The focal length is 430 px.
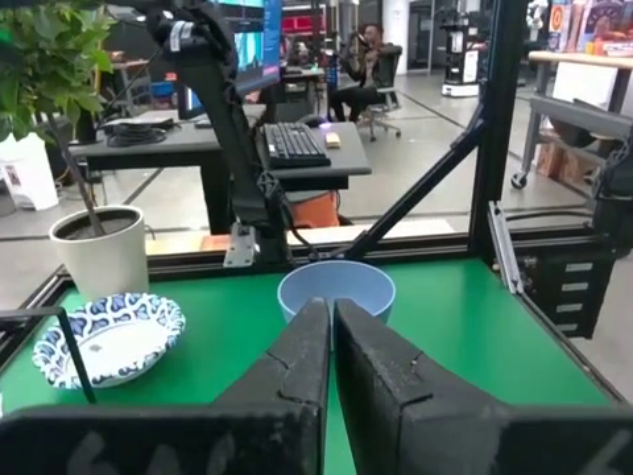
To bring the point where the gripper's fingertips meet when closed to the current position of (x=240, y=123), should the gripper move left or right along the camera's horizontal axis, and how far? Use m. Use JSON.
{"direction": "left", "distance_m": 0.105}

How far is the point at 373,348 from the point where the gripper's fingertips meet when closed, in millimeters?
33

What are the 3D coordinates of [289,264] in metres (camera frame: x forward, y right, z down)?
(0.743, -0.048, 0.047)

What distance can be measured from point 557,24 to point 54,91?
3471mm

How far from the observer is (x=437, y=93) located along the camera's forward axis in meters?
5.302

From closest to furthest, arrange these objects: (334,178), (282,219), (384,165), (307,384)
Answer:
(307,384) < (282,219) < (334,178) < (384,165)

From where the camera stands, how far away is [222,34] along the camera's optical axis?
48.1 cm

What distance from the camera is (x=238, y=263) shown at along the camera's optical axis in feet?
2.434

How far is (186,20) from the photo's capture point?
18.19 inches

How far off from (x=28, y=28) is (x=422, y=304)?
0.610 meters

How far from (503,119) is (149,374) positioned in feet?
2.042

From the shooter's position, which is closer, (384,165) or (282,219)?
(282,219)

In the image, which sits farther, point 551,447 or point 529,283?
point 529,283

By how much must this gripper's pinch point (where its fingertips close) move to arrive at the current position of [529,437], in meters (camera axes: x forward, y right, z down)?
(-0.073, 0.014, -0.003)

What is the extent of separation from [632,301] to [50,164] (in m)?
4.391

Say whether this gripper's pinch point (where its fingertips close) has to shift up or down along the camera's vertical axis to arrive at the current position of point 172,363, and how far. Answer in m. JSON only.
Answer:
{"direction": "down", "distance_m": 0.142}

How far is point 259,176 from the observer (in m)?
0.636

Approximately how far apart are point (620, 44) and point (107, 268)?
9.951 feet

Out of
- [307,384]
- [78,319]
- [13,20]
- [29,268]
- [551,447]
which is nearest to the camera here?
[551,447]

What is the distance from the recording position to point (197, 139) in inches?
43.72

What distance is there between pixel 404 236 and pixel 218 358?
0.426 metres

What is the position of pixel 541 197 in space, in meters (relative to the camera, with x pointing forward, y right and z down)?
(3.285, 1.675, -0.301)

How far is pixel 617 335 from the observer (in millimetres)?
1944

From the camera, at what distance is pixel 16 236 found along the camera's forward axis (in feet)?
10.340

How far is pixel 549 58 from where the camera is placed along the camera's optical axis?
2973 millimetres

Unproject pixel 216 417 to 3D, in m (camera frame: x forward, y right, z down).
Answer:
(0.035, -0.008, 0.015)
